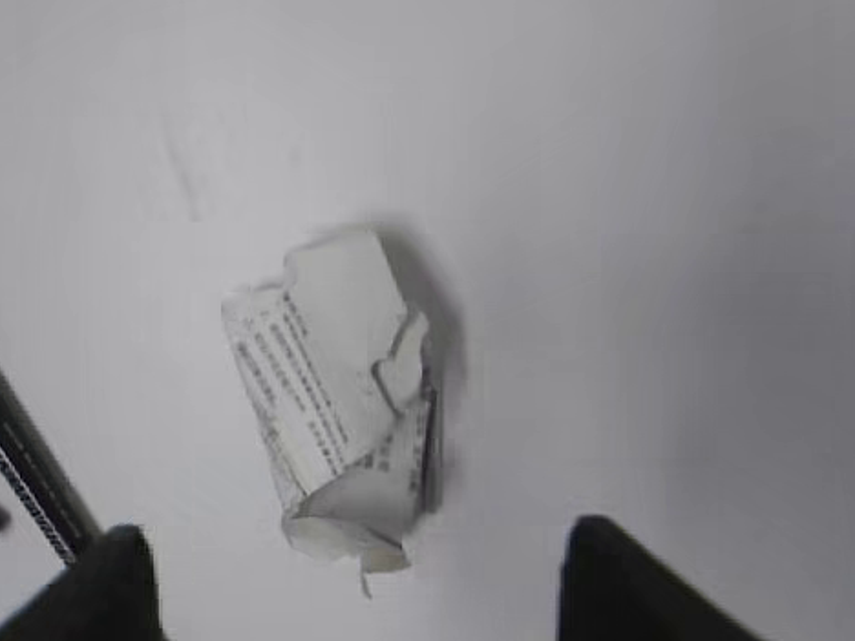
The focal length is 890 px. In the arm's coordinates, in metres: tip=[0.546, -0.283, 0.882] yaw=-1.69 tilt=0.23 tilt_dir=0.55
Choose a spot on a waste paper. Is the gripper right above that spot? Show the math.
Waste paper: at (342, 404)
Where the gripper would land: (414, 408)
Error right in the image ≈ -0.018 m
Error up in the image ≈ 0.001 m
Image right, in the arm's axes = (cos(yaw), sin(yaw)) = (cos(-1.69), sin(-1.69)) = (-0.119, -0.993)
Image up, in the arm's axes = (-sin(yaw), cos(yaw)) = (0.993, -0.119)
Move = error right × image right + error up × image up = -0.018 × (-0.119, -0.993) + 0.001 × (0.993, -0.119) = (0.003, 0.018) m
New position = tip + move = (0.546, -0.283) + (0.003, 0.018) = (0.549, -0.265) m
Length of the move = √(0.003² + 0.018²) = 0.018 m
Lined up (within 0.02 m)? 0.018 < 0.02, so yes
